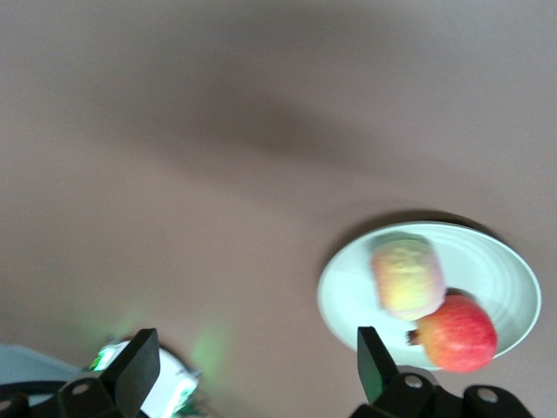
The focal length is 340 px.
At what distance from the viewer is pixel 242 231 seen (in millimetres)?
414

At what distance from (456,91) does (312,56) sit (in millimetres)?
124

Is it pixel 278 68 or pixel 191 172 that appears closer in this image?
pixel 278 68

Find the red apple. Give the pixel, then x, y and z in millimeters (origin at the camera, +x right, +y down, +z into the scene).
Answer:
[455,333], at (175, 123, 335)

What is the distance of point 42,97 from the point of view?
37.9 cm

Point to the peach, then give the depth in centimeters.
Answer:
(406, 276), 31.0 centimeters

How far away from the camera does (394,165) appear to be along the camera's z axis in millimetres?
324

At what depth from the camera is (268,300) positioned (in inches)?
18.47

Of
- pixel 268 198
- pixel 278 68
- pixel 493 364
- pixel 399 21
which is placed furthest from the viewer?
pixel 493 364

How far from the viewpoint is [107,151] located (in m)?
0.399

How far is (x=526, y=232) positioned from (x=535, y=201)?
0.036 m

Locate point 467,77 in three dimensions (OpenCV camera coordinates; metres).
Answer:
(0.151, -0.108, 0.269)

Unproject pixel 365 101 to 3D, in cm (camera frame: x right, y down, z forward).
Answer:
(7.5, -9.7, 29.9)

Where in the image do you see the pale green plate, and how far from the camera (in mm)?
(504, 269), 347 mm

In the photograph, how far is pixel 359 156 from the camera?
0.328 m

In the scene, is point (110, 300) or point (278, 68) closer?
point (278, 68)

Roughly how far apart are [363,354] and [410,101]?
0.231 metres

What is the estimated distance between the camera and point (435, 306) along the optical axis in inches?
12.55

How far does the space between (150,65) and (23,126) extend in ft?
0.678

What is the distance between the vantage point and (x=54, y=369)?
0.762 metres
